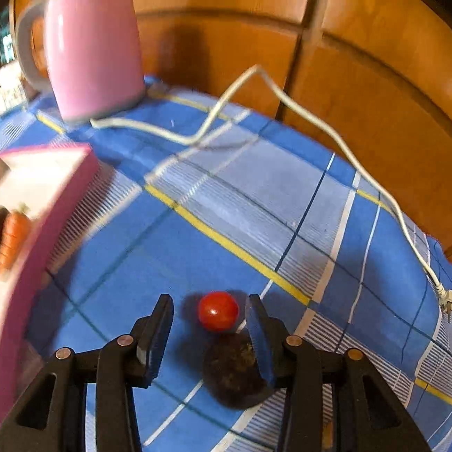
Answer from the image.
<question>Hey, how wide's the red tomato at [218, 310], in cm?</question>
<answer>Just about 2.6 centimeters.</answer>
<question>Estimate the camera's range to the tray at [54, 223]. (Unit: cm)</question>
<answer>Maybe 13.4 centimeters.</answer>
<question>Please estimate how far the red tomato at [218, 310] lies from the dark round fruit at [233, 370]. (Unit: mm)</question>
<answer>Estimated: 37 millimeters.</answer>
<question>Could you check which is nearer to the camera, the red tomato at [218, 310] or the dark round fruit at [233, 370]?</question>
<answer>Looks like the dark round fruit.</answer>
